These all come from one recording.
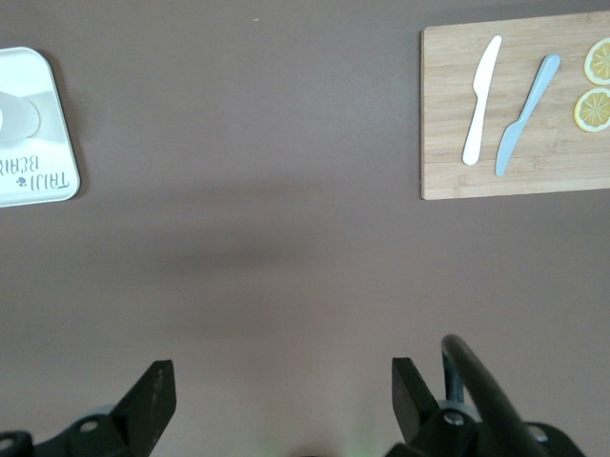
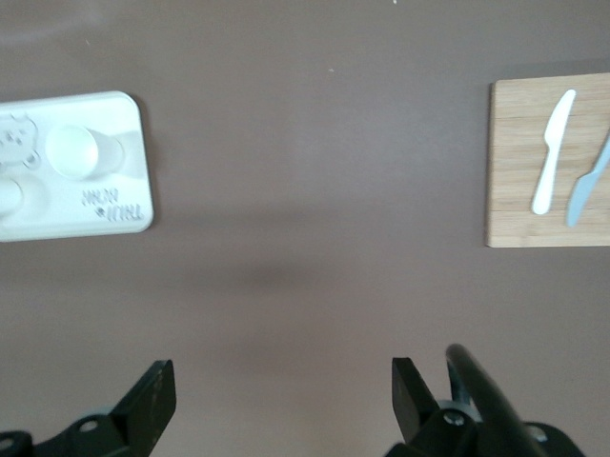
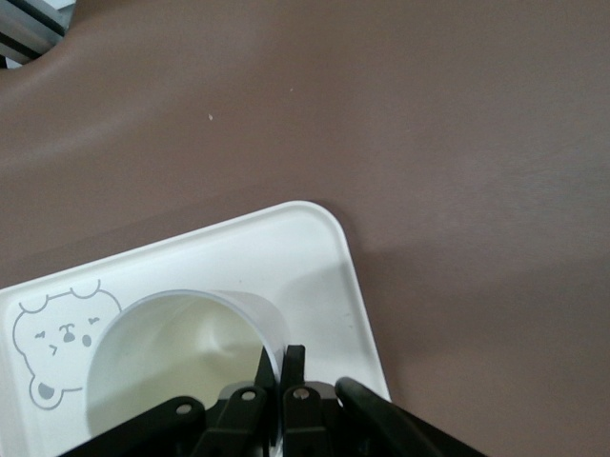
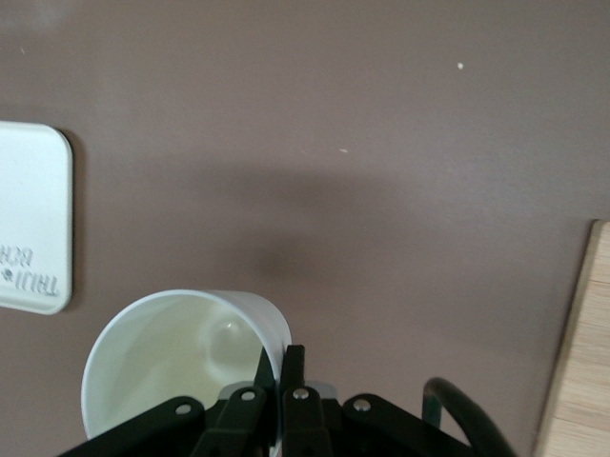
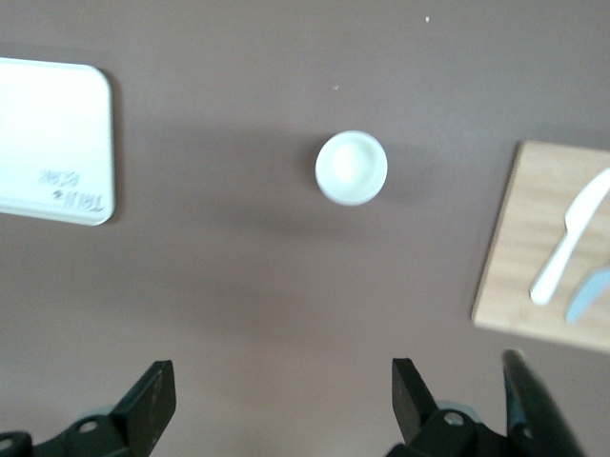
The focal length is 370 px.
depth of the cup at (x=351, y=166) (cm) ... 41
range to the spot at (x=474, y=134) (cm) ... 44
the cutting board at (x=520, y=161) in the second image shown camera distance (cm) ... 52
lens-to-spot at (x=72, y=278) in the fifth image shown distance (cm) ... 58
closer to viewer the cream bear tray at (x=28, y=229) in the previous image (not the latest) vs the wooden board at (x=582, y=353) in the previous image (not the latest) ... wooden board
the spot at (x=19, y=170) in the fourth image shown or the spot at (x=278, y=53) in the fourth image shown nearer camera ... spot at (x=278, y=53) in the fourth image shown
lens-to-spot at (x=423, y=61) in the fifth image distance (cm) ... 43
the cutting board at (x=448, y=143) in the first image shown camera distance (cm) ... 53
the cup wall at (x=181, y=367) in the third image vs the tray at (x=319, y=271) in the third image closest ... cup wall
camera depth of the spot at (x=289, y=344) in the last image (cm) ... 55
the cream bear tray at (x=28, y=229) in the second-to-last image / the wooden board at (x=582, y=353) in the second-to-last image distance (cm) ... 60
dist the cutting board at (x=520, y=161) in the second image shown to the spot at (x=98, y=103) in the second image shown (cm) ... 65
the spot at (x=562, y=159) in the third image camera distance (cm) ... 23
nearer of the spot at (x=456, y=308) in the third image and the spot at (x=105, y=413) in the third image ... spot at (x=105, y=413) in the third image
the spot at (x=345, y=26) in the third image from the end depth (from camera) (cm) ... 26
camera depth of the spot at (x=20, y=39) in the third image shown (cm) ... 28
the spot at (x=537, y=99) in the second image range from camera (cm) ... 51
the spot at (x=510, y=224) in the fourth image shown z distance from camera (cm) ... 33
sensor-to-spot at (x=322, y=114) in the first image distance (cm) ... 54
